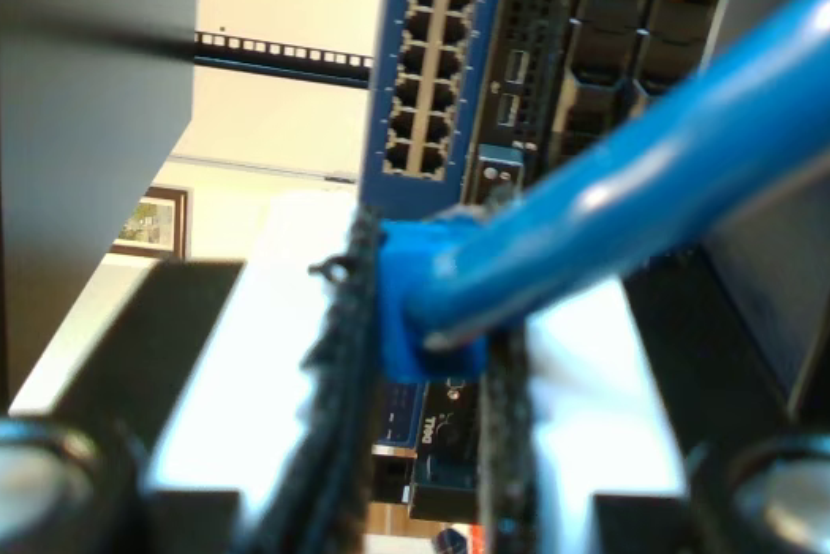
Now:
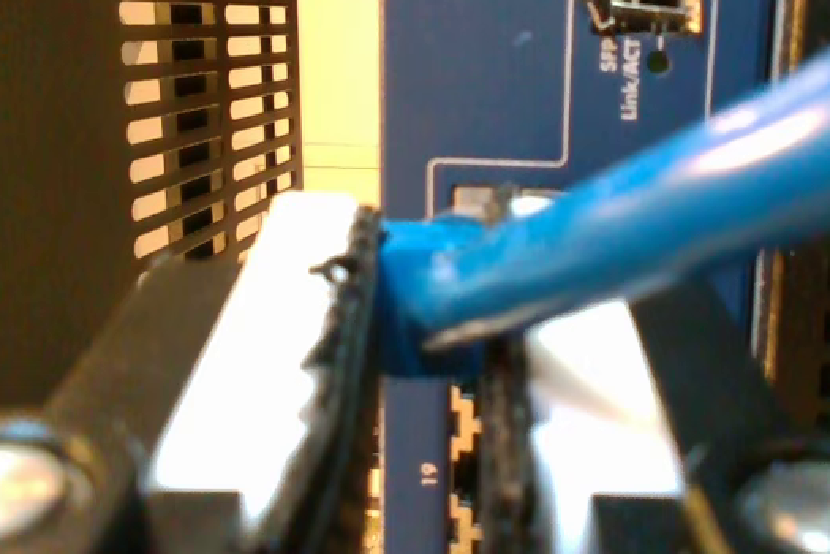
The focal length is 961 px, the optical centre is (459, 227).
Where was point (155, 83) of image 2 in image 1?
out of view
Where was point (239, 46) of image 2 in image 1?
out of view
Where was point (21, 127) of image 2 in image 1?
out of view
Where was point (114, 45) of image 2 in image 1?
out of view
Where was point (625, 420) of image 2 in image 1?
moved
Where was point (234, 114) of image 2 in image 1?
out of view
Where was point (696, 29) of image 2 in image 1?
out of view
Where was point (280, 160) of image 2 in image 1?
out of view
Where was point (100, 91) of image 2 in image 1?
out of view
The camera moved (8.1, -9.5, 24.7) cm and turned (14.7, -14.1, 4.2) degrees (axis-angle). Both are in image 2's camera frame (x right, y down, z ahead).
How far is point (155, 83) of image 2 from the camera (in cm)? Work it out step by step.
Match in image 1: out of view, so can't triangulate
Estimated depth ≈ 36.7 cm
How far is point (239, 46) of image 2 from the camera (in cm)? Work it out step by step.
Match in image 1: out of view, so can't triangulate
Estimated depth ≈ 44.8 cm
